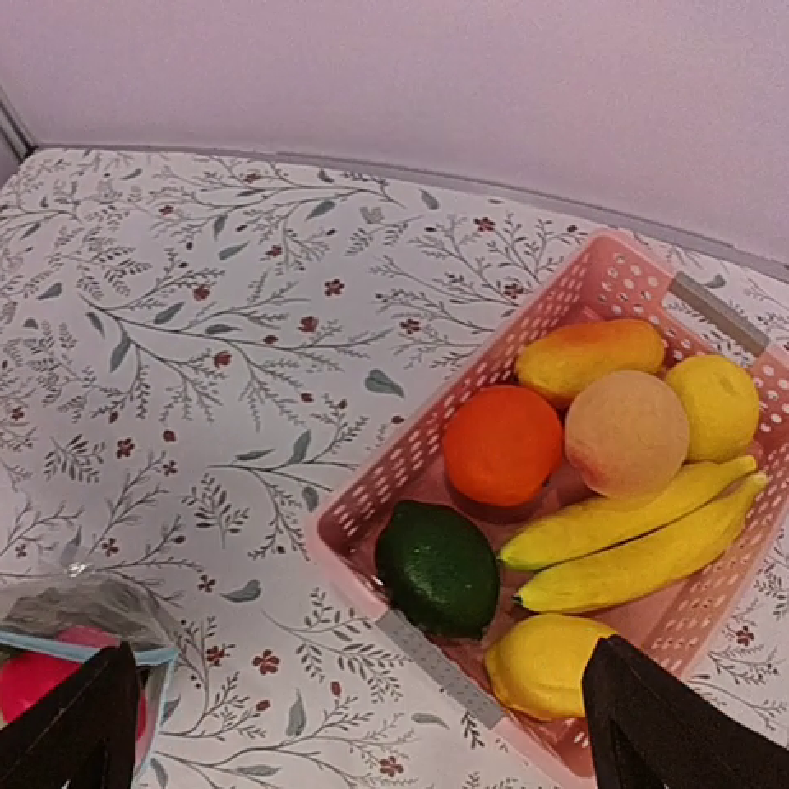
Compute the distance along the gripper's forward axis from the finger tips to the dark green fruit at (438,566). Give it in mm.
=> 161 millimeters
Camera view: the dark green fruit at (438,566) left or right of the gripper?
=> right
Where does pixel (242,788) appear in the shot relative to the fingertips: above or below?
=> below
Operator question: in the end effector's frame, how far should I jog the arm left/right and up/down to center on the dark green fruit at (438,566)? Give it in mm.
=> 45 millimeters to the right, 122 millimeters down
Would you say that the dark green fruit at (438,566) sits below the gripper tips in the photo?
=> no
